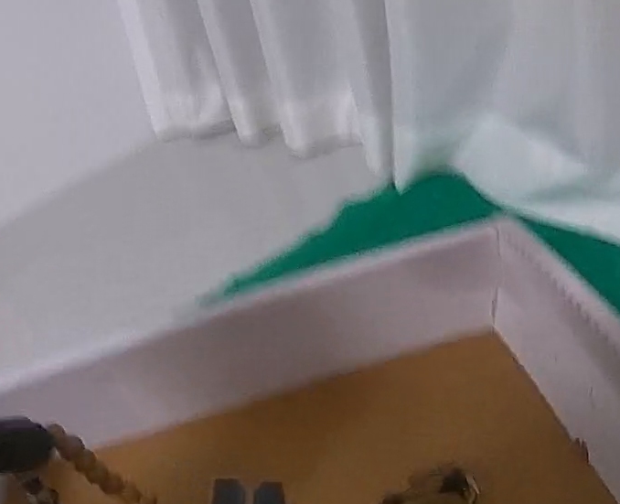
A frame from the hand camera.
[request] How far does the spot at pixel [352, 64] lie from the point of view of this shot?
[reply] Looks like 70.6 cm.
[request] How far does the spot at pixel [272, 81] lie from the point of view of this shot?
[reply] Looks like 83.5 cm.
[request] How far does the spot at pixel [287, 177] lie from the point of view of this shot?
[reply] Looks like 81.1 cm.
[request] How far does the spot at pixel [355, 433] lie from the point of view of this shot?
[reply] Looks like 38.6 cm.
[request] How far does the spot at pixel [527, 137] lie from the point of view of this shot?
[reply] Looks like 56.9 cm.
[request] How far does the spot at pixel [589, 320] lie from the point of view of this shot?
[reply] Looks like 30.9 cm.
